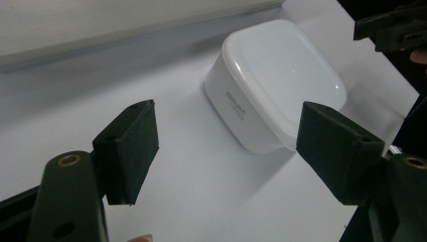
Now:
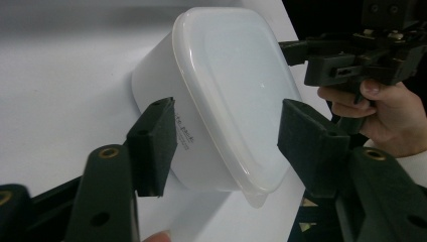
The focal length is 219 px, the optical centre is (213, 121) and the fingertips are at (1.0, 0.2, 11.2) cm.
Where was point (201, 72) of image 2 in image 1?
[242, 69]
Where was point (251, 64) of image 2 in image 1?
[282, 58]
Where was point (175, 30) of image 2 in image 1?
[223, 49]
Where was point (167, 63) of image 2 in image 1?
[222, 68]
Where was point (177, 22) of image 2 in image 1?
[224, 44]
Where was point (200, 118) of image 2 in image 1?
[246, 97]
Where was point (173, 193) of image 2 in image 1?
[237, 157]
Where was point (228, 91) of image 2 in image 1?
[263, 78]
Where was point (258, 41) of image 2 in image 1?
[289, 41]
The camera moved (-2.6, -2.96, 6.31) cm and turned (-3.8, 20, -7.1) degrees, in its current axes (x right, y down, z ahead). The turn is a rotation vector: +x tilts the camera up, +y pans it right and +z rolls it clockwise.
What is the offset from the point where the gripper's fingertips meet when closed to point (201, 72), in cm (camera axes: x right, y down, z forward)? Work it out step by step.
In image 1: (242, 69)
Lens distortion: small
With the camera's turn undone = (242, 69) rotated by (3.8, -20, 7.1) degrees = (172, 52)
Shift in x = 172 − 201 = -29 px
Pixels from centre = 172 − 213 = -41 px
Depth = (focal length × move right − pixels from centre × move ahead) ÷ shift = (219 × (-2.6) − (-41) × 6.31) ÷ (-29) = (-569.4 − (-258.71)) ÷ (-29) = -310.69 ÷ (-29) = 10.7 cm
Right of the camera = (x − centre x) × depth ÷ focal length = (201 − 213) × 10.7 ÷ 219 = -0.6 cm
Down from the camera = (y − centre y) × depth ÷ focal length = (72 − 121) × 10.7 ÷ 219 = -2.4 cm
Offset = (right, down, depth) − fingertips = (-0.6, -2.4, 10.7) − (1.0, 0.2, 11.2) = (-1.6, -2.6, -0.5) cm
Is that point where the fingertips would close? no
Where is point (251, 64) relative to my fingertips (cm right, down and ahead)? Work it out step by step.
In image 1: (282, 58)
Lens distortion: small
With the camera's turn undone = (282, 58) rotated by (3.8, -20, 7.1) degrees = (212, 50)
Shift in x = 212 − 251 = -39 px
Pixels from centre = 212 − 213 = -1 px
Depth = (focal length × move right − pixels from centre × move ahead) ÷ shift = (219 × (-2.6) − (-1) × 6.31) ÷ (-39) = (-569.4 − (-6.31)) ÷ (-39) = -563.09 ÷ (-39) = 14.4 cm
Right of the camera = (x − centre x) × depth ÷ focal length = (251 − 213) × 14.4 ÷ 219 = 2.5 cm
Down from the camera = (y − centre y) × depth ÷ focal length = (64 − 121) × 14.4 ÷ 219 = -3.7 cm
Offset = (right, down, depth) − fingertips = (2.5, -3.7, 14.4) − (1.0, 0.2, 11.2) = (1.5, -3.9, 3.2) cm
Is that point where the fingertips would close? no
